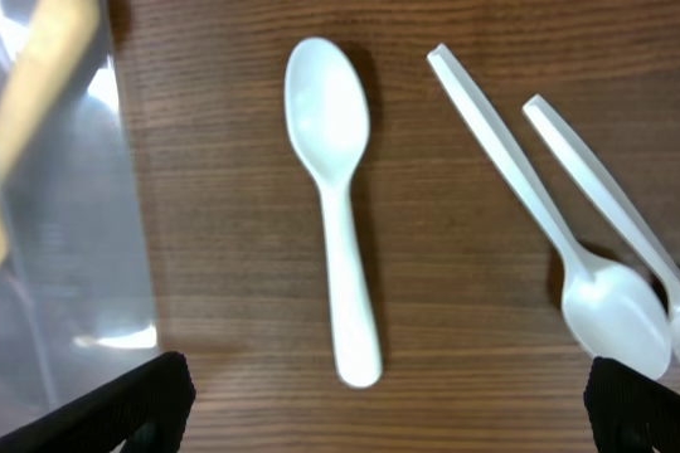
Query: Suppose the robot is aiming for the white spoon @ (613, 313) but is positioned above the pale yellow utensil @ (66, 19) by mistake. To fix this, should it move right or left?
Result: right
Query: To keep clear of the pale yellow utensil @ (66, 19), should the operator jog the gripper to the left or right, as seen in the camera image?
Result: right
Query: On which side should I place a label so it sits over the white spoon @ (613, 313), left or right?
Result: right
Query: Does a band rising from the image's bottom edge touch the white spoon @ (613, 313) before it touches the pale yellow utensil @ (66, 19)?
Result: yes
